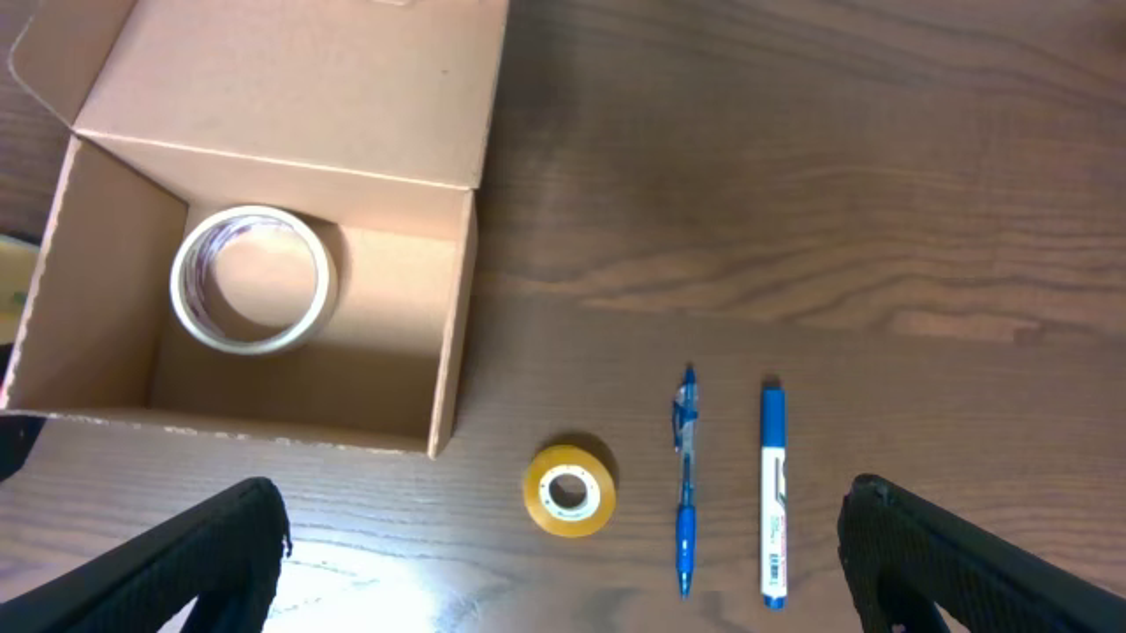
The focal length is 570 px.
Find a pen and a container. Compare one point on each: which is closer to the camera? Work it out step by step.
Pen: pixel (685, 484), depth ≈ 37.2 cm
Container: pixel (106, 380), depth ≈ 31.3 cm
Depths: 31.3 < 37.2
Closer: container
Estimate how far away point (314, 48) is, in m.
0.303
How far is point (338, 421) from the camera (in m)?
0.355
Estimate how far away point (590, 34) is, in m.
0.410
